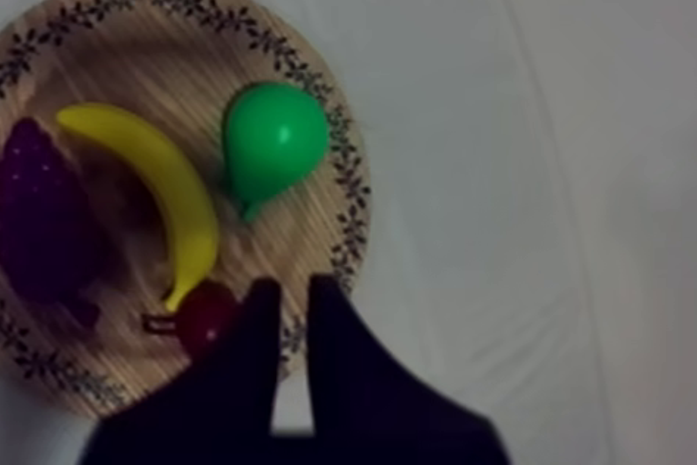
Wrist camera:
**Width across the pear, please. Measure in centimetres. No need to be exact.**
8 cm

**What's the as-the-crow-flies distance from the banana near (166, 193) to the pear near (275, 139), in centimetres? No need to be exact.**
7 cm

